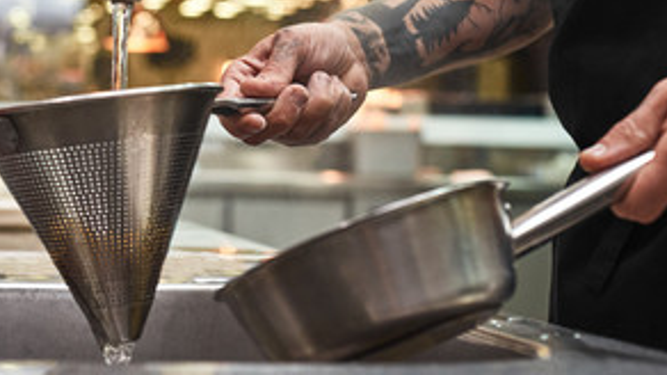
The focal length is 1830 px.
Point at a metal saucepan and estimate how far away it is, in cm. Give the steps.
Position in the image: (405, 270)
Opposite edges: (245, 325), (652, 156)
Size in the image = sqrt((652 - 245)^2 + (325 - 156)^2) = 441 px
Physical size ≈ 30.0 cm
Depth = focal length * physical size / size in the image = 1830 * 30.0 / 441 = 124.5 cm
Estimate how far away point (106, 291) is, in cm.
145.3
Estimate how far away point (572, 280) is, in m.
1.68
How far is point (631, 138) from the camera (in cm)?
131.4
